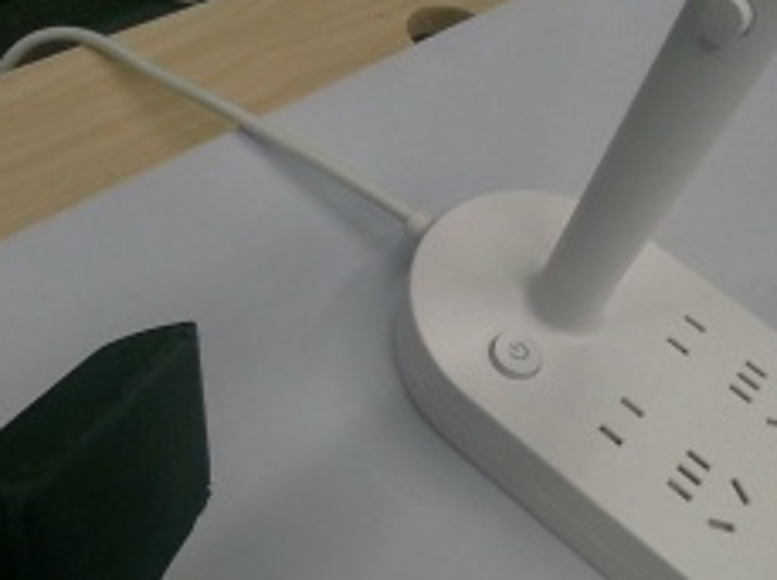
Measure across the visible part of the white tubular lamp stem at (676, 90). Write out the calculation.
Actual size ≈ 2.1 cm
Edges: (649, 72), (725, 123)
Size in pixels = √((725 - 649)² + (123 - 72)²) = 92 px
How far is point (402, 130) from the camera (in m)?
0.312
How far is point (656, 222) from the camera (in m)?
0.195
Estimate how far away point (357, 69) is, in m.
0.358
